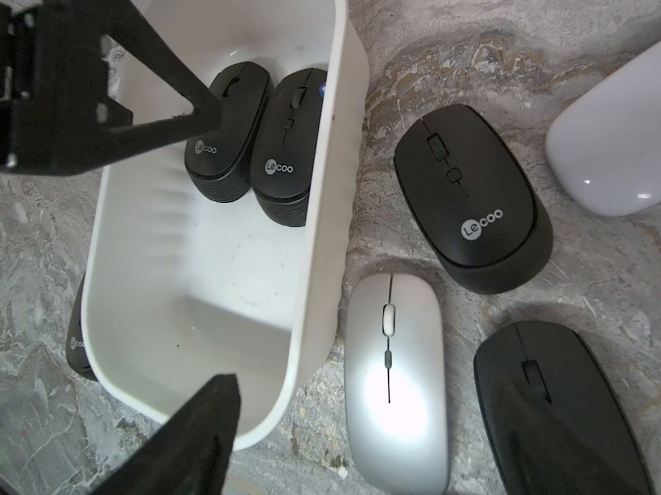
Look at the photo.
Is the gripper pointing at the black mouse at 481,215 tightly enough, meaning within 30 mm? (yes/no)
no

How far should I advance the hand so its fingertips are level with the black mouse at 481,215? I need it in mm. Roughly is fine.
78

